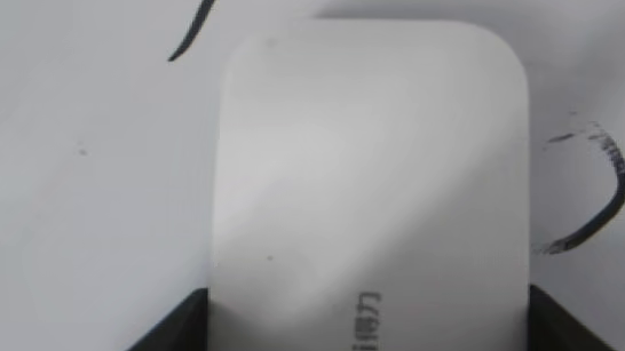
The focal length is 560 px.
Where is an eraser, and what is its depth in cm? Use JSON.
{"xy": [372, 266], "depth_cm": 10.2}
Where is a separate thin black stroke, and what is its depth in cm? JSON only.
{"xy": [204, 8], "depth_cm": 15.5}
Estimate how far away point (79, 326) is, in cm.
15.5
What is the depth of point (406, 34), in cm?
10.9
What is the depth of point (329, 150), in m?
0.105
